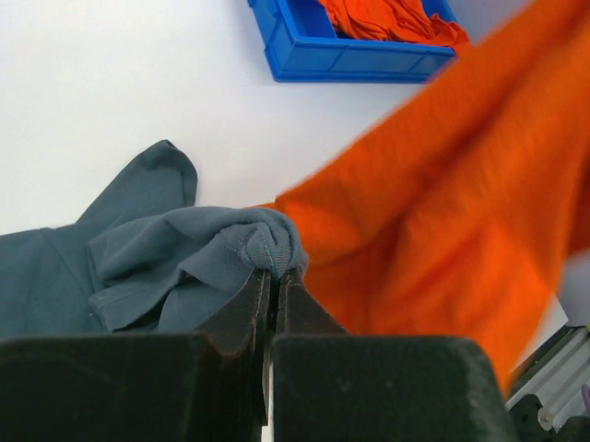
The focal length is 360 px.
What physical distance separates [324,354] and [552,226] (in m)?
0.194

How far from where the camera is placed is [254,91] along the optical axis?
49.9cm

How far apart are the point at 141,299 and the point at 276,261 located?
8.73 inches

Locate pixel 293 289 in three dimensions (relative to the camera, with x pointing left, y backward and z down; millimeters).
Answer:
(1, -111, 20)

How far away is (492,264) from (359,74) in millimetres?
468

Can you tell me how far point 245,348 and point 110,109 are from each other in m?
0.426

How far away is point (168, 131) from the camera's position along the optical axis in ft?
1.406

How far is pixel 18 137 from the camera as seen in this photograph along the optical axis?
361 mm

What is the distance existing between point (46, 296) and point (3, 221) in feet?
0.281

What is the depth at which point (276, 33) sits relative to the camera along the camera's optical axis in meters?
0.491

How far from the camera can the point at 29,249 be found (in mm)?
326

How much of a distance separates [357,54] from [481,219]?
1.360 ft

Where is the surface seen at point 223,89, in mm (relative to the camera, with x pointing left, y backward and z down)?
(98, -478, -180)

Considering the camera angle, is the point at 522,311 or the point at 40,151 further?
the point at 40,151

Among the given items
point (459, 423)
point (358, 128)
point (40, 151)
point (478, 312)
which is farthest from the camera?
point (358, 128)

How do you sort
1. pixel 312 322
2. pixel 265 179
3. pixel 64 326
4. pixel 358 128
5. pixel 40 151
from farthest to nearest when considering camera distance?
pixel 358 128 > pixel 265 179 > pixel 40 151 > pixel 64 326 > pixel 312 322

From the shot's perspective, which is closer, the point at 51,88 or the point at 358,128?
the point at 51,88

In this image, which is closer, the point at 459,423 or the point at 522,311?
the point at 459,423

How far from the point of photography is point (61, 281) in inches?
12.74

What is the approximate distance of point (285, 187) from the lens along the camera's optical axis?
1.539ft

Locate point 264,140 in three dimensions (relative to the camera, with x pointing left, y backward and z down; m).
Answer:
(0.044, -0.479, -0.113)

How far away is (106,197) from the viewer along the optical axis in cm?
37.0

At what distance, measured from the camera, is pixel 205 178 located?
1.406 ft
